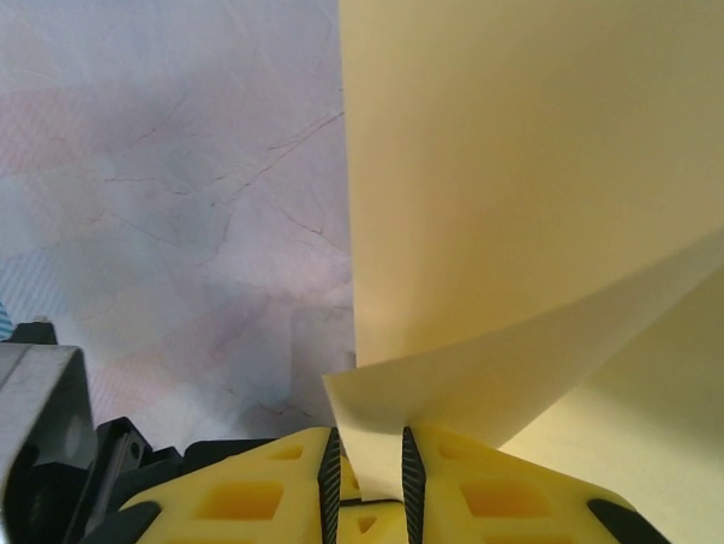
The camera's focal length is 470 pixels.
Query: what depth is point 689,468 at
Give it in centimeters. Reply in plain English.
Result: The camera is separated from point 689,468 by 8.9 cm.
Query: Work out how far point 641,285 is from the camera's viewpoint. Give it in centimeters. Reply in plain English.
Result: Seen from the camera, point 641,285 lies at a depth of 8.1 cm.
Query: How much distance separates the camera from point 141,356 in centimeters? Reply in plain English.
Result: Along the camera's viewing axis, point 141,356 is 26.7 cm out.
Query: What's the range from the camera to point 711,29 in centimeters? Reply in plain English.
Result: From the lens, point 711,29 is about 6.3 cm away.
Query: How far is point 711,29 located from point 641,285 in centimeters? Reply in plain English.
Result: The estimated distance from point 641,285 to point 711,29 is 3.9 cm.
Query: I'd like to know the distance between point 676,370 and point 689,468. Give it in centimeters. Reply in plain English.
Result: The estimated distance from point 689,468 to point 676,370 is 2.2 cm.
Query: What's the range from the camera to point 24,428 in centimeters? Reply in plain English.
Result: Point 24,428 sits 9.0 cm from the camera.
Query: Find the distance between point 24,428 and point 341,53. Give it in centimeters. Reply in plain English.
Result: In the real scene, point 24,428 and point 341,53 are separated by 10.0 cm, point to point.
